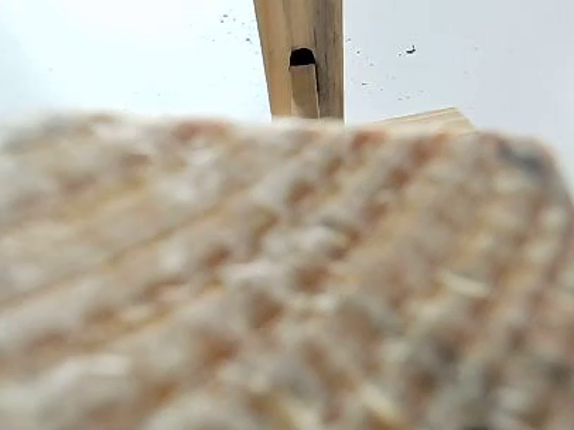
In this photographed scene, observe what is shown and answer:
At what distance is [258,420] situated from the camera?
0.220 feet

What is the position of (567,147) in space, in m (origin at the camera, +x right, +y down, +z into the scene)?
(0.241, -0.058, 0.350)

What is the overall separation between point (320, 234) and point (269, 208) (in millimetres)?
12

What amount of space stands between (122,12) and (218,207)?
0.41m

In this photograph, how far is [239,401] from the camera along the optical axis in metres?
0.07

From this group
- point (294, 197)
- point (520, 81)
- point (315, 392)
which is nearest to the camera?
point (315, 392)

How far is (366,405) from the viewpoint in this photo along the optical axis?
69 mm

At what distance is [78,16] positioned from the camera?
42.2 cm

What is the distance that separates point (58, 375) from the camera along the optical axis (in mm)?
72

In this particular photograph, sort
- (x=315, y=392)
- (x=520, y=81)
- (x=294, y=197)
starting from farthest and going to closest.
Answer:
(x=520, y=81) > (x=294, y=197) > (x=315, y=392)

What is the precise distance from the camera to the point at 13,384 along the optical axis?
70mm

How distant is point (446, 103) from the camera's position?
1.235ft

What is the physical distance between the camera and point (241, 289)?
0.251 ft

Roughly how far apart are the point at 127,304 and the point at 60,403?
0.02m

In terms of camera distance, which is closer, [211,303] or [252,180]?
[211,303]

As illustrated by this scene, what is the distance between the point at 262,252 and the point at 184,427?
0.03 m

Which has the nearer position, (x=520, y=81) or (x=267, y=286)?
(x=267, y=286)

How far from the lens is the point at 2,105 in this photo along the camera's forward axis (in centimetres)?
35.4

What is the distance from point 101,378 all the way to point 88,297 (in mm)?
15

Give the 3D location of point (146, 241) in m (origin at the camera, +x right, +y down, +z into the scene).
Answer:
(-0.027, 0.005, 0.088)

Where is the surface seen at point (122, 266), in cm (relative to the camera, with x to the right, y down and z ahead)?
(-3.1, 1.0, 8.5)
